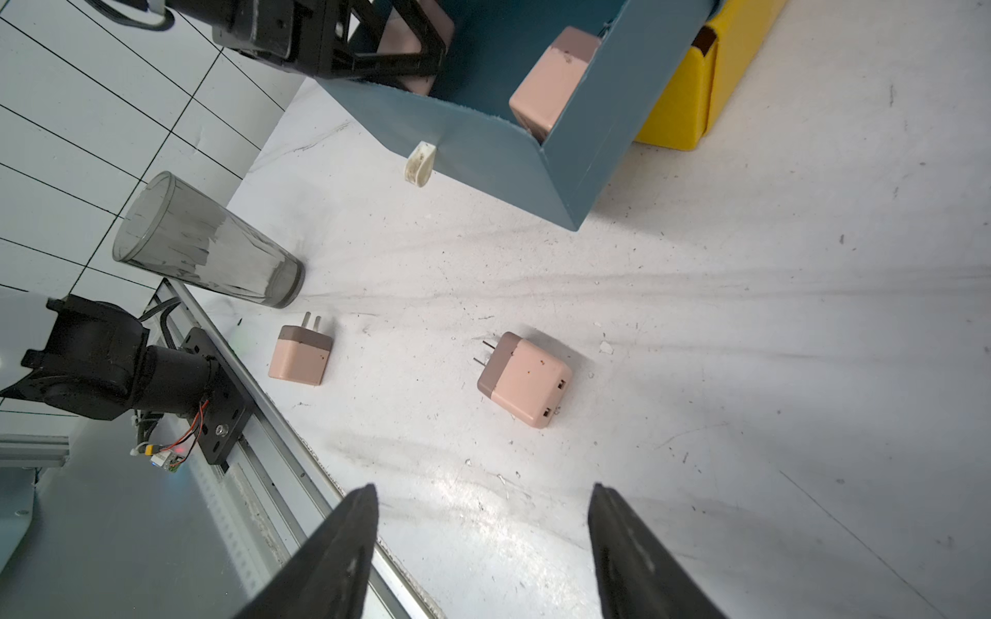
For a straight-on approach to the yellow box at [682, 96], shift the end effector 11.3 centimeters right and 10.1 centimeters up.
Moving straight along its axis, the tool tip reaches the level of the yellow box at [682, 96] after 16.9 centimeters.
